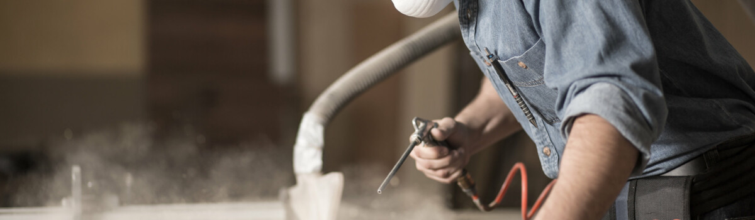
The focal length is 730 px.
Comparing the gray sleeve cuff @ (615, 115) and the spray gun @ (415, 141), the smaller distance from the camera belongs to the gray sleeve cuff.
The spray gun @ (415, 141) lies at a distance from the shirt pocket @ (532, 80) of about 0.28 meters.
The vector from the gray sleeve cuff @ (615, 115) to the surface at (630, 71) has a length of 0.07 meters.
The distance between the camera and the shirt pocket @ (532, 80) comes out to 1.38 meters.
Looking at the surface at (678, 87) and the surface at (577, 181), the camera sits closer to the surface at (577, 181).
